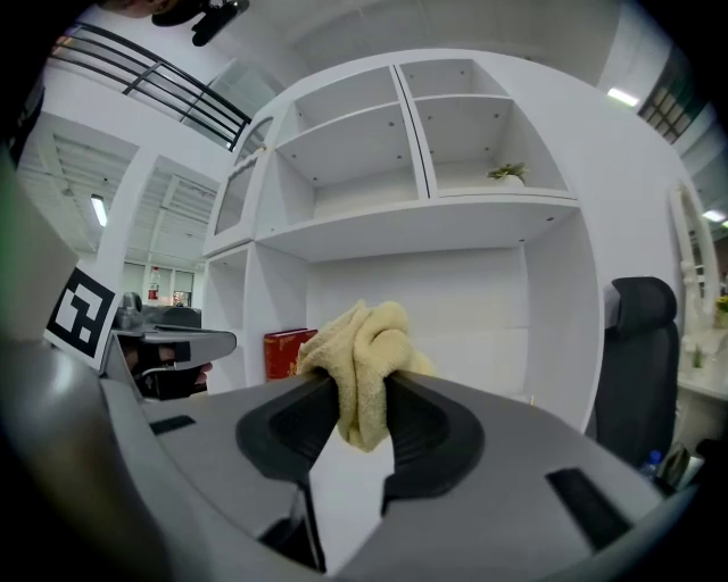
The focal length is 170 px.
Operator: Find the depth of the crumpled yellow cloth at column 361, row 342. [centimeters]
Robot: 10.3 cm.
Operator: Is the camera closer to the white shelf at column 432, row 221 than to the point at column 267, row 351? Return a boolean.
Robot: True
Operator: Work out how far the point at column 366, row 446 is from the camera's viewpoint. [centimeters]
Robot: 8.9 cm.
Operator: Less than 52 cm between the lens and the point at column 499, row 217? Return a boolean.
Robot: True
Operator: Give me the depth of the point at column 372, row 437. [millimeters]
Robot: 89 mm.
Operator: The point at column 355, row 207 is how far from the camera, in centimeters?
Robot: 56.7 cm.
